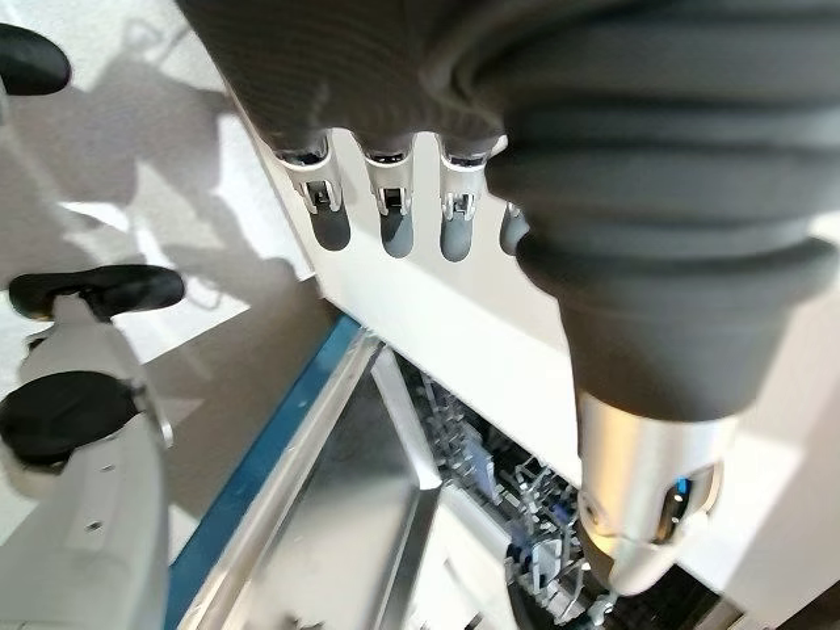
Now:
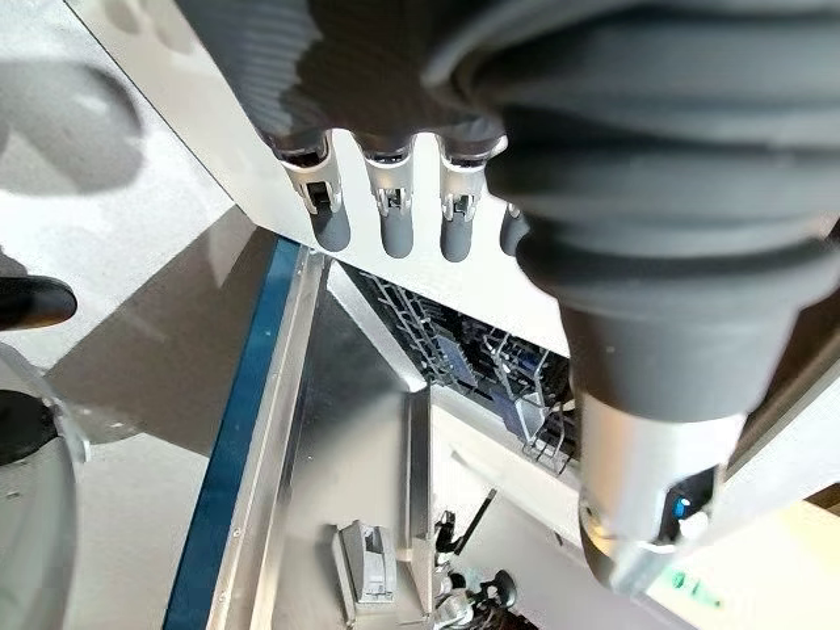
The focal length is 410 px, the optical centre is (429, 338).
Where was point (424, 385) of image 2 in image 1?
[438, 484]
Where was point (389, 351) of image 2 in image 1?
[412, 439]
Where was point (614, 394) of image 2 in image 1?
on the gripper
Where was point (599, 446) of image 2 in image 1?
on the gripper
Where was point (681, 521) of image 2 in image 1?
on the gripper
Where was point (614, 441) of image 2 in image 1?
on the gripper
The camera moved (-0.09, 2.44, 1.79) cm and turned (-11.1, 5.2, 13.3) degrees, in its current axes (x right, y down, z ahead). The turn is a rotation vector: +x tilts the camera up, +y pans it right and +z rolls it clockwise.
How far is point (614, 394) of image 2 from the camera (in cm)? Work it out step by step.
Same point in image 1: it moves with the camera, so can't triangulate
Depth ≈ 7.5 cm
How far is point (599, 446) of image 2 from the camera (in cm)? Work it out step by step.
Same point in image 1: it moves with the camera, so can't triangulate
Depth ≈ 8.7 cm
